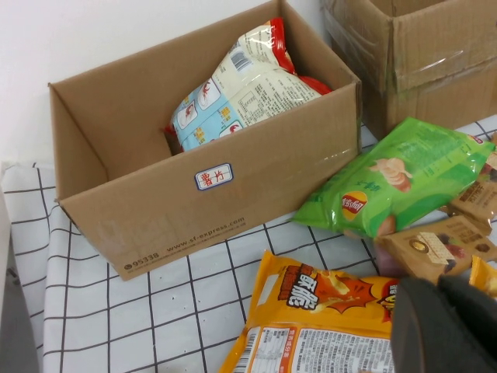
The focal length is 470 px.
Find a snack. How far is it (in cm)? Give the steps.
Pixel: (423, 163)
Endpoints: (370, 151), (421, 217)
Size in pixels = sqrt((421 - 370)^2 + (217 - 151)^2) = 83 px
Physical size ≈ 8.6 cm
Depth = focal length * physical size / size in pixels = 470 * 8.6 / 83 = 48.7 cm
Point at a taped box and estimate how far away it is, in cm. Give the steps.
Pixel: (151, 205)
Endpoints: (57, 193), (358, 80)
Size in pixels = sqrt((358 - 57)^2 + (193 - 80)^2) = 322 px
Physical size ≈ 31.0 cm
Depth = focal length * physical size / size in pixels = 470 * 31.0 / 322 = 45.2 cm
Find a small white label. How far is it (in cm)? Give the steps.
Pixel: (218, 175)
Endpoints: (196, 182), (232, 170)
Size in pixels = sqrt((232 - 196)^2 + (182 - 170)^2) = 38 px
Physical size ≈ 3.8 cm
Depth = focal length * physical size / size in pixels = 470 * 3.8 / 38 = 47.0 cm
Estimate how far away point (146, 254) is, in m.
0.53
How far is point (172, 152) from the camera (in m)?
0.66
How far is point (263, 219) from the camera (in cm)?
55.4
